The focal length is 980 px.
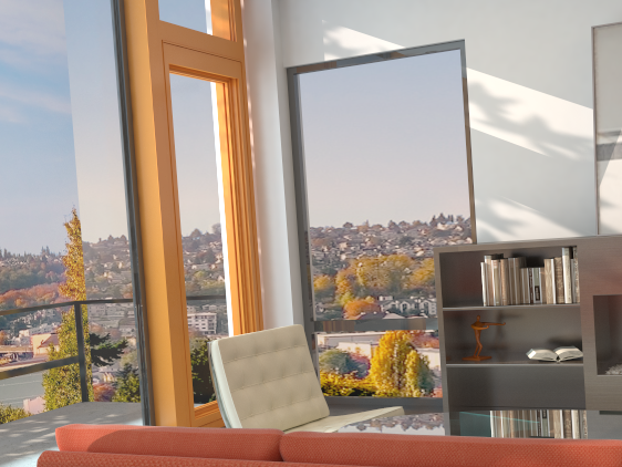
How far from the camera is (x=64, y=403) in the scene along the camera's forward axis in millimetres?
5617

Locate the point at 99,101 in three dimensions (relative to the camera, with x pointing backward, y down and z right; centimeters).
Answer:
(-611, -82, -132)

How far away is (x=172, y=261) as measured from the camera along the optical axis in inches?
251

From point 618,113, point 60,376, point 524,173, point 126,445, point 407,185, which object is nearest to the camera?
point 126,445

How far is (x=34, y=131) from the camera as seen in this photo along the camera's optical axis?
5.56 m

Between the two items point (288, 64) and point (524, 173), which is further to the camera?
point (288, 64)

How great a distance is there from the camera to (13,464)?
5207mm

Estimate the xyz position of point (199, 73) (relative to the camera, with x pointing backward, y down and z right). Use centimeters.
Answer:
(-695, -112, -78)

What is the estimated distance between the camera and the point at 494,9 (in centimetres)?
679

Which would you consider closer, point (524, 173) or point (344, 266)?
point (524, 173)

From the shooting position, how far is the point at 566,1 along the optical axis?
658 centimetres

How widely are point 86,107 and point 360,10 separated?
2.27 m

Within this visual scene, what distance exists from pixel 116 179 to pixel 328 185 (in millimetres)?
1834

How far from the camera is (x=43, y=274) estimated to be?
554 centimetres

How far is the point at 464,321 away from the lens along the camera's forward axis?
263 inches

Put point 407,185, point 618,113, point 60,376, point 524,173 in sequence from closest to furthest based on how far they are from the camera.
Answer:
point 60,376 < point 618,113 < point 524,173 < point 407,185

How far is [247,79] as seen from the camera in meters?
7.55

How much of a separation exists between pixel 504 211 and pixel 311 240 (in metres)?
1.52

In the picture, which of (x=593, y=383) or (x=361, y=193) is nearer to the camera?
(x=593, y=383)

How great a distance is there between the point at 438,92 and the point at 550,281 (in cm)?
174

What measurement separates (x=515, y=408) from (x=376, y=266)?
147 cm

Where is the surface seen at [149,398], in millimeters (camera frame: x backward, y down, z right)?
(-6316, 1077, -1048)

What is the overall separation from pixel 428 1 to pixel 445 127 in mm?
884
